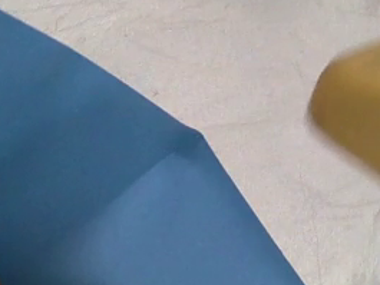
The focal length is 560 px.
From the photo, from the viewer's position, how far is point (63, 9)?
27.1cm

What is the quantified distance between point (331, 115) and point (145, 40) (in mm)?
221

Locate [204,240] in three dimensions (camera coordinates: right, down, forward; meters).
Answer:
(0.003, 0.020, 0.113)

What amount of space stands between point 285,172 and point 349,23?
12.5 cm

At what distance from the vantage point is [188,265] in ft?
0.36

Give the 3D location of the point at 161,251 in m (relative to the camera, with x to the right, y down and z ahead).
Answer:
(-0.006, 0.021, 0.109)

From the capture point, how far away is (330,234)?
1.087ft

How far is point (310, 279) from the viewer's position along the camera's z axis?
31.6 centimetres

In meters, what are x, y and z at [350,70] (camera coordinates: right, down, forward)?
(0.021, -0.009, 0.076)

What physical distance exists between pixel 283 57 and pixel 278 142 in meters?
0.05

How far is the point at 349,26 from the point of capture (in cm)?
38.2

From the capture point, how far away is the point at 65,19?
0.27 metres

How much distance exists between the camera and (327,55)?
0.36 metres

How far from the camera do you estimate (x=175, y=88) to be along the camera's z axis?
296 mm

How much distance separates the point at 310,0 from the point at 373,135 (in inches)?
12.07

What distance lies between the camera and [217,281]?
11.0 centimetres

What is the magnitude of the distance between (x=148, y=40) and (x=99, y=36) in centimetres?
2.8
